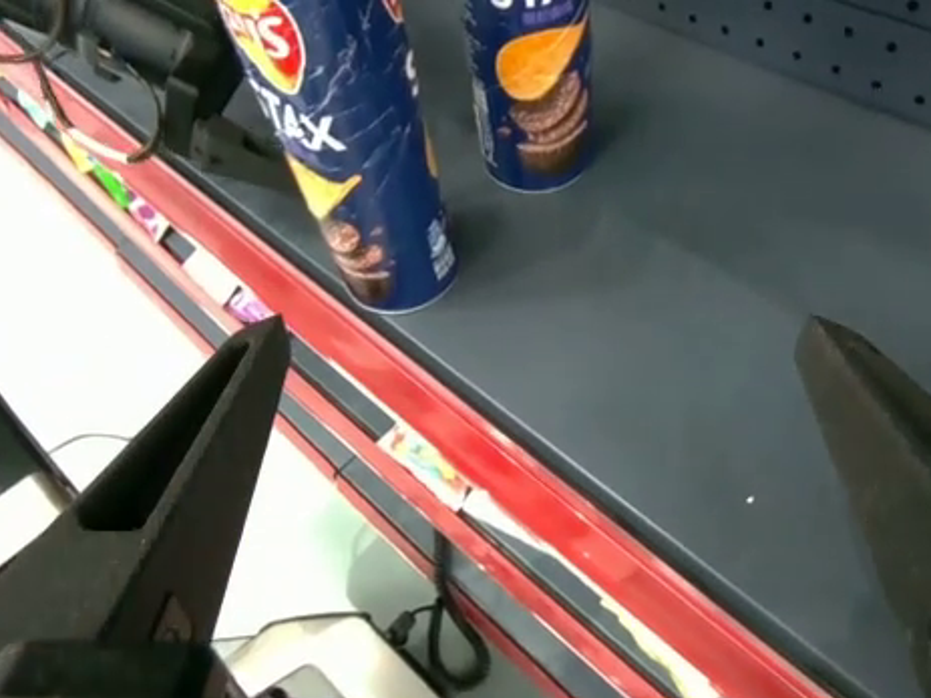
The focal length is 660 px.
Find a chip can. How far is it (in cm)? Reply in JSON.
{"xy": [326, 59], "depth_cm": 21.1}
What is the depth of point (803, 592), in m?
0.257
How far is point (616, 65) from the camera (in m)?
0.438
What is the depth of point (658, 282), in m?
0.343
